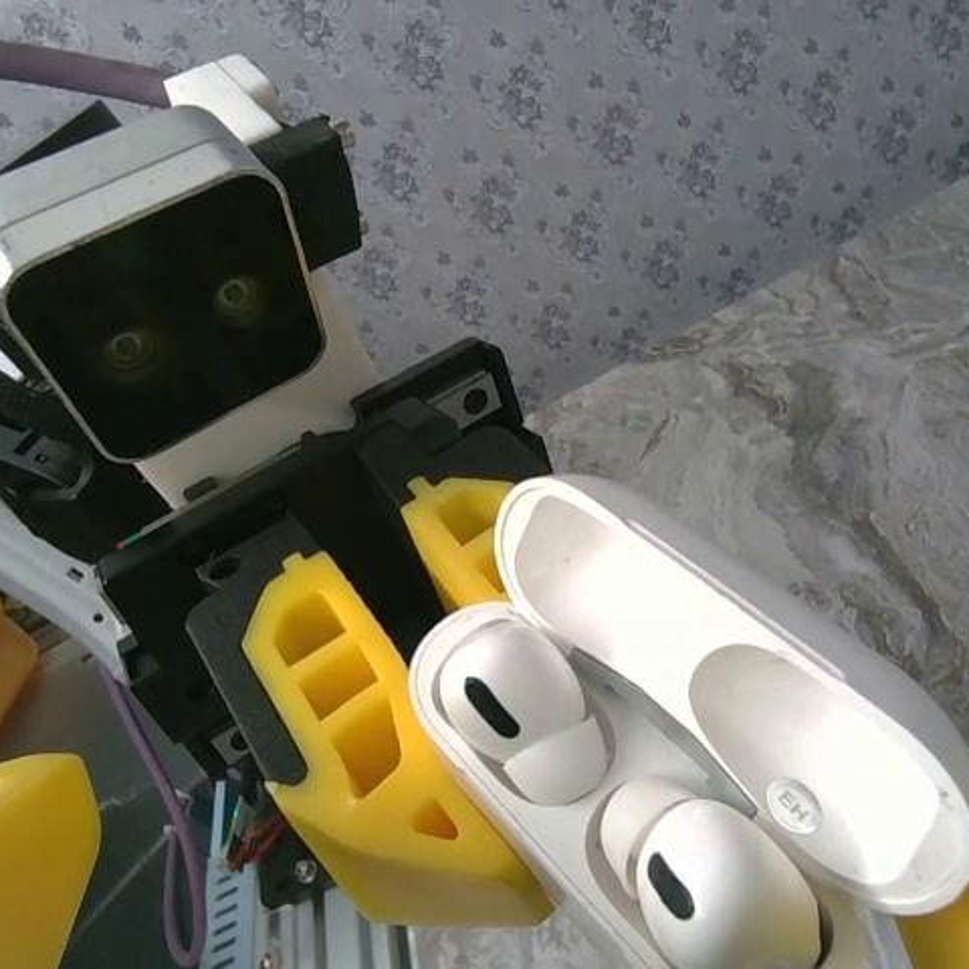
Suppose the fingertips of the gripper sit at the origin. Along the camera axes, x right, y up, z backward, where is the earbud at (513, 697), in centimeters?
Answer: (0.4, 1.2, 0.6)
Quick one: the lid relative to the gripper fingertips, in centimeters, axes x right, y up, z backward?
Answer: (3.5, 0.8, 2.1)
